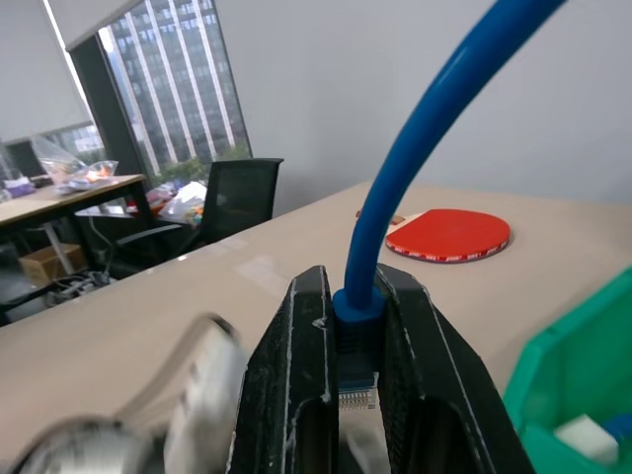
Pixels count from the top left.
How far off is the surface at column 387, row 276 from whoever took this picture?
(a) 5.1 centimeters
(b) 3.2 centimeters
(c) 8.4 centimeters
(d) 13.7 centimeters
c
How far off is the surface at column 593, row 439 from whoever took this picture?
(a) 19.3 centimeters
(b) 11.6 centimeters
a
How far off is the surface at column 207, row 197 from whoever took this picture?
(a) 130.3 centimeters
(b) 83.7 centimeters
a
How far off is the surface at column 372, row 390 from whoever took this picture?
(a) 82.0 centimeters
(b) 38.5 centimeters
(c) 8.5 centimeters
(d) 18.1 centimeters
c
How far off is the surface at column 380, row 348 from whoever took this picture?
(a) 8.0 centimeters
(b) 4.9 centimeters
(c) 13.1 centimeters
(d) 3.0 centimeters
a
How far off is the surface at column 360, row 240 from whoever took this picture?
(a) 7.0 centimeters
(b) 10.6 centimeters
a
